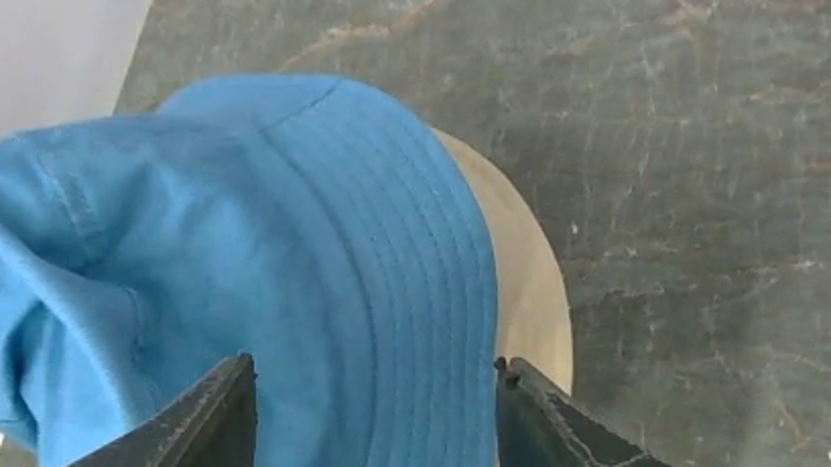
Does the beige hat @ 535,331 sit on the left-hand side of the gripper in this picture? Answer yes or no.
no

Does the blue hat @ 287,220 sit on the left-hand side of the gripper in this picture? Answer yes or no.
yes

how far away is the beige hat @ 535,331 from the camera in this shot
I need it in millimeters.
295

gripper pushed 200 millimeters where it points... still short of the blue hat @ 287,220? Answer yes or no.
no

